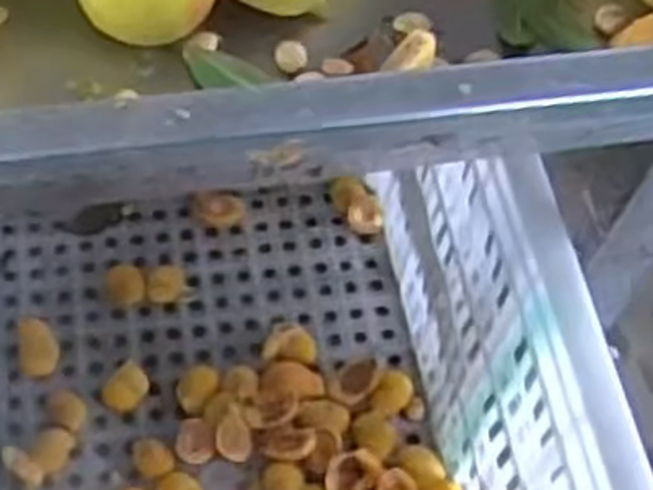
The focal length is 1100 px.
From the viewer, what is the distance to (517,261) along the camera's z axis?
61.5cm

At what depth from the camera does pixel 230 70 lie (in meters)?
0.451

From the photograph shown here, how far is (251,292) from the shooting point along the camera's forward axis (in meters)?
0.853

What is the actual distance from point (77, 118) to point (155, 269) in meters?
0.477

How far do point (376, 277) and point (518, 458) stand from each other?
254 millimetres

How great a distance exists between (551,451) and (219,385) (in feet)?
0.909

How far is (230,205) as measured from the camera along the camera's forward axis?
87.7 cm

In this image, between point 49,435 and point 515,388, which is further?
point 49,435

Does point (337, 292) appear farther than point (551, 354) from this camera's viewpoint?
Yes

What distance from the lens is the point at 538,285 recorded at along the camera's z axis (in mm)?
588

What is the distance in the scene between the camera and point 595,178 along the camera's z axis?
589 millimetres

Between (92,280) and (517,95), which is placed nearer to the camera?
(517,95)

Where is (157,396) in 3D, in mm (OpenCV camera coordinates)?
(-125, 112, 800)

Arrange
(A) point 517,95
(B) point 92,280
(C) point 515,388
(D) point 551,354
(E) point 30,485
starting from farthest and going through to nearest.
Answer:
1. (B) point 92,280
2. (E) point 30,485
3. (C) point 515,388
4. (D) point 551,354
5. (A) point 517,95

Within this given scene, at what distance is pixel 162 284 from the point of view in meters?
0.839

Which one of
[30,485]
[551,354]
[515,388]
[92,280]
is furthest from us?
[92,280]

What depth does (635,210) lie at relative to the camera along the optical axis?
0.567m

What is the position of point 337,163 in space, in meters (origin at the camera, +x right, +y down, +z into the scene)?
(0.005, -0.035, 0.474)

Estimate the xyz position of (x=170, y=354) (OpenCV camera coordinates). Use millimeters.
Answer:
(-118, 82, 817)

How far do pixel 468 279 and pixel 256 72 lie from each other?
29.2 cm

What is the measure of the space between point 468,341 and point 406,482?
117mm

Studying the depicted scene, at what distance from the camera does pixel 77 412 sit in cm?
78.2

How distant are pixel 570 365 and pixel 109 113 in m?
0.286
